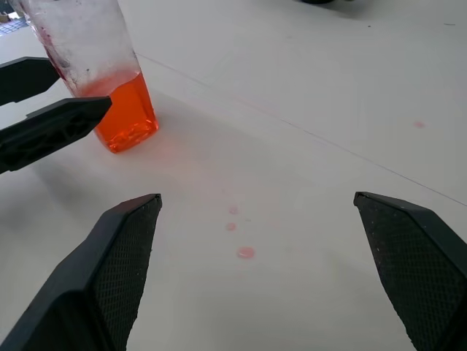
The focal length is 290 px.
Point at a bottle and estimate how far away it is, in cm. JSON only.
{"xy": [83, 36], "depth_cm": 19.5}
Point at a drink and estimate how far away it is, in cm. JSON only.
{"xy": [128, 123], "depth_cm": 25.6}
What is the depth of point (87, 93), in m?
0.216
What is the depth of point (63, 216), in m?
0.224
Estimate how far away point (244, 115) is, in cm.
28.4
